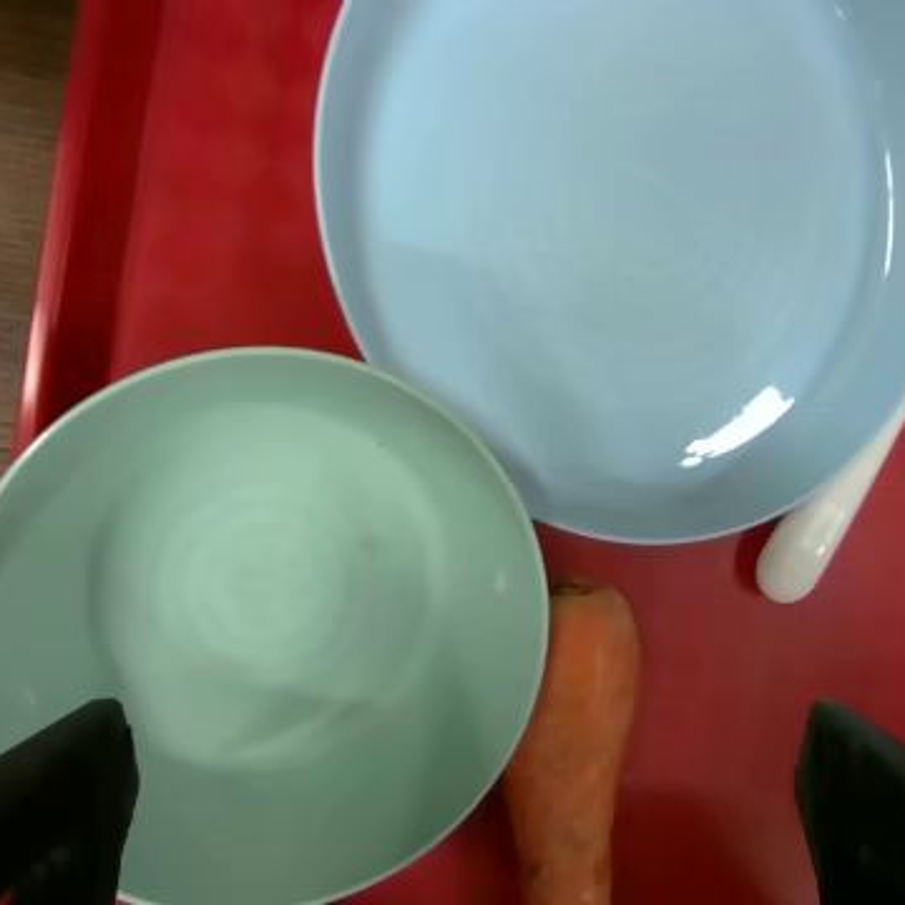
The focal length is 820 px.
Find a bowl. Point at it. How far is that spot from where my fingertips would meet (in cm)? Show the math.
Where the fingertips would meet: pixel (465, 744), depth: about 9.5 cm
Bowl: pixel (252, 566), depth: about 20.7 cm
Ahead = object depth - fingertip depth = 20.7 - 9.5 = 11.2 cm
Right of the fingertips: about -5.5 cm
Down from the fingertips: about -0.5 cm
Straight-line distance = sqrt(ahead^2 + right^2 + down^2) = sqrt(11.2^2 + (-5.5)^2 + (-0.5)^2) = 12.5 cm
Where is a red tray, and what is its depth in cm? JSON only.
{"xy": [184, 272], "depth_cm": 19.8}
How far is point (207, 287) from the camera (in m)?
0.200
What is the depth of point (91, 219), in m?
0.183
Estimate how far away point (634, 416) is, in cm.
23.2
